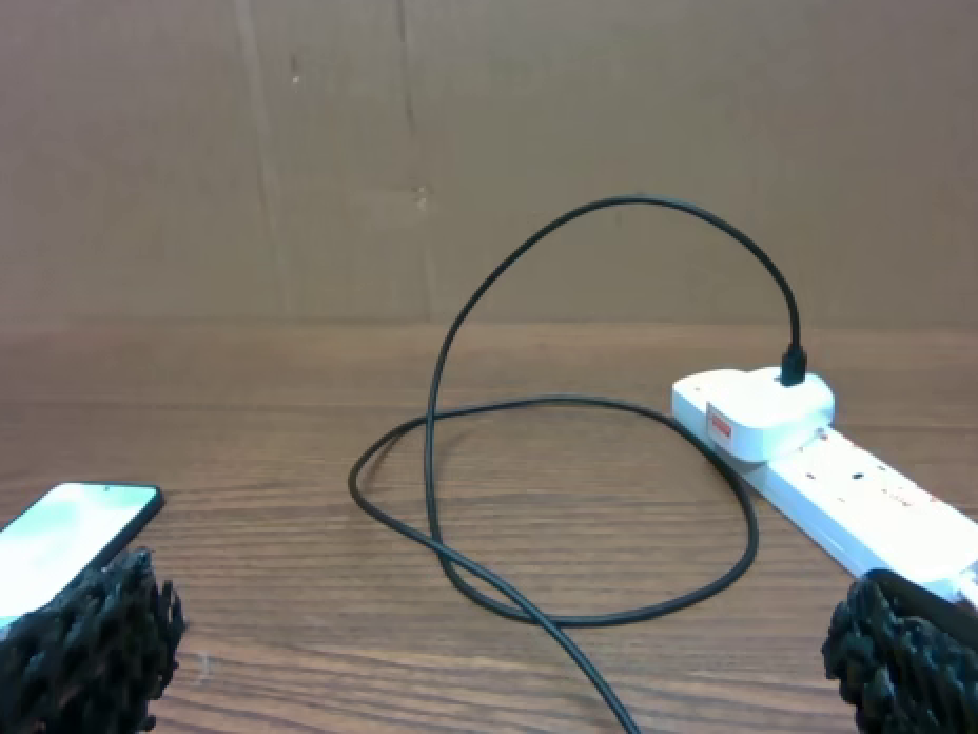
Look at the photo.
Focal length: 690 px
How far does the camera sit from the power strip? Approx. 33.1 centimeters.
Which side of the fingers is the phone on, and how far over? Left by 25.5 centimeters.
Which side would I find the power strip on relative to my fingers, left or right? Right.
